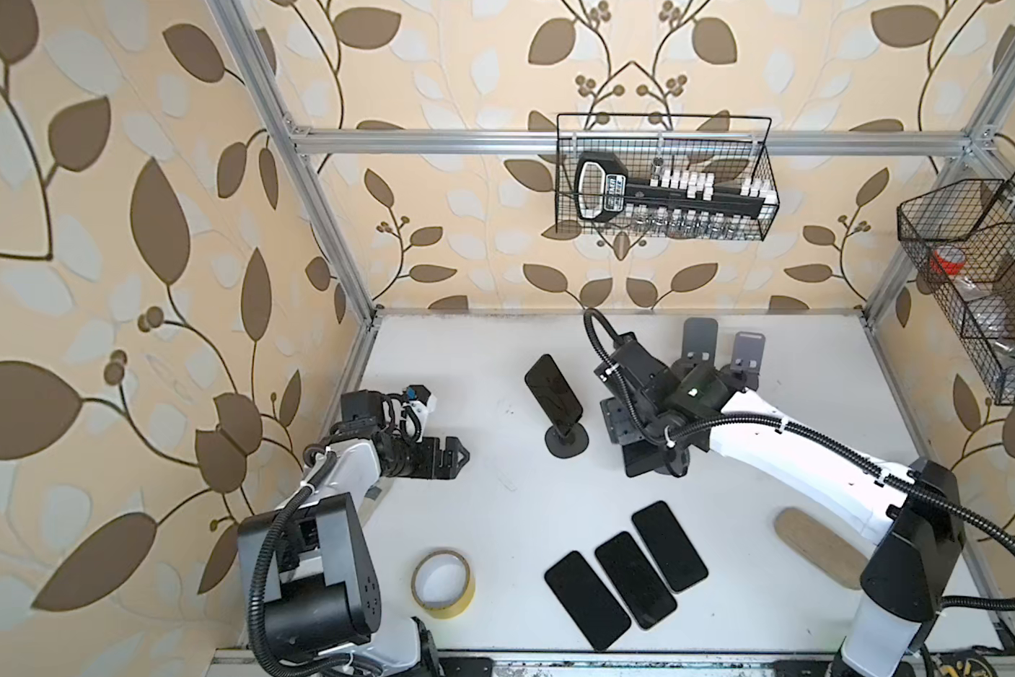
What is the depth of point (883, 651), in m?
0.59
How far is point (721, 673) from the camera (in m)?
0.77
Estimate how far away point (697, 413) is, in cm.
54.5
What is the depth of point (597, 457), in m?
1.00
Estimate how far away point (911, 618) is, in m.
0.49
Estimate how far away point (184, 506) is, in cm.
72.2
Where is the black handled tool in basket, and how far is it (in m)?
(604, 189), 0.856 m
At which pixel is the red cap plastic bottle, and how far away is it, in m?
(948, 260), 0.891 m
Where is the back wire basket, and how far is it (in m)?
(705, 177), 0.825 m
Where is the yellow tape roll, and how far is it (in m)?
(445, 613), 0.830 m
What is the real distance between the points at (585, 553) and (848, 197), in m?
0.83
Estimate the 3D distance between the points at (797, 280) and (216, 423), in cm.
113.3
